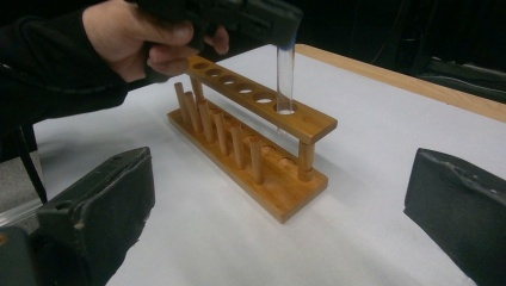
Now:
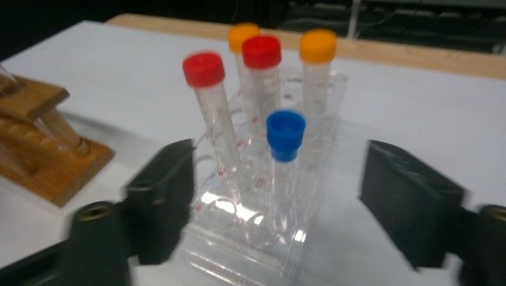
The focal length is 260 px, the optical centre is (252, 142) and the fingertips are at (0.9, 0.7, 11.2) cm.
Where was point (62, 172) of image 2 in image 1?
[289, 190]
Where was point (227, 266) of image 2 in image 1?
out of view
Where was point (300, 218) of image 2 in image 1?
out of view
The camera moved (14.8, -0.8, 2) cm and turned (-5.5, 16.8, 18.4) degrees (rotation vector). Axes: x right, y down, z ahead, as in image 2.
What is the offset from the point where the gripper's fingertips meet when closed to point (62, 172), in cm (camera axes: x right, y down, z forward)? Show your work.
In image 1: (289, 190)
Lens distortion: small
Corrected for the turn = (289, 190) rotated by (5.5, -16.8, -18.4) degrees = (223, 163)
Shift in x = 223 - 62 = 161 px
Pixels from centre = 223 - 252 = -29 px
Depth = (focal length * move right - pixels from centre * move ahead) / shift = (260 * 14.8 - (-29) * 2) / 161 = (3848 - (-58)) / 161 = 3906 / 161 = 24.3 cm
Right of the camera = (x - centre x) * depth / focal length = (62 - 252) * 24.3 / 260 = -17.8 cm
Down from the camera = (y - centre y) * depth / focal length = (172 - 142) * 24.3 / 260 = 2.8 cm
Offset = (right, down, depth) - fingertips = (-17.8, 2.8, 24.3) - (0.9, 0.7, 11.2) = (-18.7, 2.1, 13.1) cm
Between the fingers? no
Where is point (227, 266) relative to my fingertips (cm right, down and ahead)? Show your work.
In image 1: out of view, so can't triangulate
Depth by eye ~ 15.7 cm
Right of the camera = (x - centre x) * depth / focal length = (227 - 252) * 15.7 / 260 = -1.5 cm
Down from the camera = (y - centre y) * depth / focal length = (266 - 142) * 15.7 / 260 = 7.5 cm
Offset = (right, down, depth) - fingertips = (-1.5, 7.5, 15.7) - (0.9, 0.7, 11.2) = (-2.4, 6.8, 4.5) cm
Between the fingers? no
